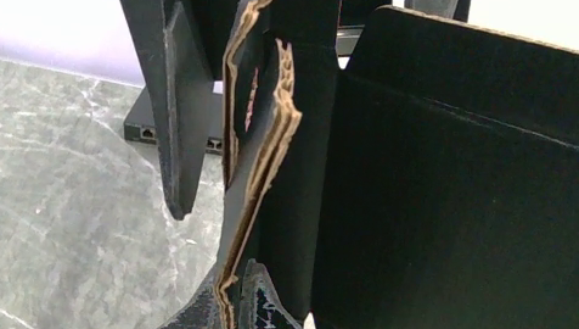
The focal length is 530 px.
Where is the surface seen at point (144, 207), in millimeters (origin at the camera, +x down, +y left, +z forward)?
(45, 149, 530)

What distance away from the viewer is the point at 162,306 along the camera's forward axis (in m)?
0.438

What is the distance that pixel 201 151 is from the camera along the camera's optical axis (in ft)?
0.680

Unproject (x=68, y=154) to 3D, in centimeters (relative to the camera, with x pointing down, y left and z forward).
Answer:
(-1.1, 24.9, 58.1)

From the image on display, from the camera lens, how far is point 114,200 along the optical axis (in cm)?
53.3

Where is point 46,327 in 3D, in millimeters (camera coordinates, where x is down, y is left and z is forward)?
(130, 195, 402)

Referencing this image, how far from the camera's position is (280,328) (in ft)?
0.304

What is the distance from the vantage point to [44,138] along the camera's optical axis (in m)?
0.598

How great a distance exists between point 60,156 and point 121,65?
0.237 meters

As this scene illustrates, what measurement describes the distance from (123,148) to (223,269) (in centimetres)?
52.9

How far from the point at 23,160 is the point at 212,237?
0.232m

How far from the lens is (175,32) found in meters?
0.187

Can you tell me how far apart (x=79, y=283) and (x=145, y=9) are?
330 mm

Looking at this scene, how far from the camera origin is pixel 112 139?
0.616m

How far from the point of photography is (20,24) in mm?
754

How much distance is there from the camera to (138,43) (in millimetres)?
187

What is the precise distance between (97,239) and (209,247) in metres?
0.106
